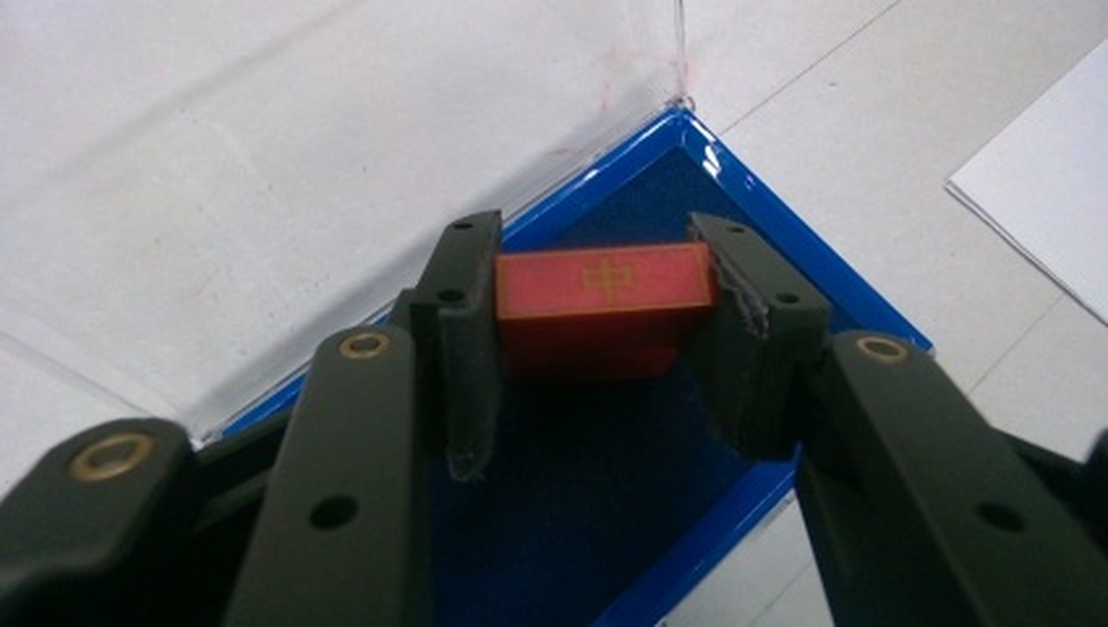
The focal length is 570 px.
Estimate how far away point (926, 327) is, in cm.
14.3
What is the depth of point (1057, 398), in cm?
13.9
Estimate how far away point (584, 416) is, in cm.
11.9
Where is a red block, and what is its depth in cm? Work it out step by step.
Position in the image: (602, 306)
Edge pixels: (500, 320), (711, 307)
Apparent span = √((711 − 500)² + (320 − 307)²) = 211 px
Real span ≈ 3.0 cm
Depth = focal length × real span ÷ apparent span = 570 × 3.0 ÷ 211 = 8.1 cm
